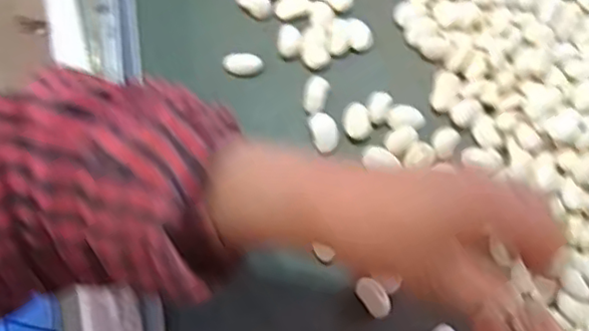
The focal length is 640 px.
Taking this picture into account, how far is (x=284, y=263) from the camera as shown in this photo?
399 millimetres

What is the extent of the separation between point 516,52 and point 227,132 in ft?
0.75

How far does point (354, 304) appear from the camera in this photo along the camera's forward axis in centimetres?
39.1

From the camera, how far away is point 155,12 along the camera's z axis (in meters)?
0.47

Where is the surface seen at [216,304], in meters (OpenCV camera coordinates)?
(-0.047, 0.085, 0.392)

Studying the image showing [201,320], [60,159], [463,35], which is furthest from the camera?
[463,35]

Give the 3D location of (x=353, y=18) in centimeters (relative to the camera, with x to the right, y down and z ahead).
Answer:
(4.2, -10.3, 45.2)

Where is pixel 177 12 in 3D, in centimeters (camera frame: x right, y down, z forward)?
(-8.2, -10.8, 46.9)

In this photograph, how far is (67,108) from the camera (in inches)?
10.98

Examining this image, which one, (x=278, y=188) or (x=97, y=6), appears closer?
(x=278, y=188)

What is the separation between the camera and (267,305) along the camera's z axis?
0.39 m

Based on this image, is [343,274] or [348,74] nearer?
[343,274]

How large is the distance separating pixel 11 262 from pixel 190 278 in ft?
0.26

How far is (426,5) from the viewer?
45.2 cm

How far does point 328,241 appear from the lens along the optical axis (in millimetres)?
279

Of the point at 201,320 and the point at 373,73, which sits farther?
the point at 373,73

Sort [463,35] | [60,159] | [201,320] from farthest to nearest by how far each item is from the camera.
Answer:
[463,35], [201,320], [60,159]

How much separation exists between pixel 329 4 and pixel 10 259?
0.27m

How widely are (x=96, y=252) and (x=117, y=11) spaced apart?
236 millimetres

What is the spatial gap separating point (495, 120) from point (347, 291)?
5.90 inches

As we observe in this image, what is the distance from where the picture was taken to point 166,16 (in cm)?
47.0

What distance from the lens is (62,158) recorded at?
0.27 m

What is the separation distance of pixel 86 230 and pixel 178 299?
1.86 inches
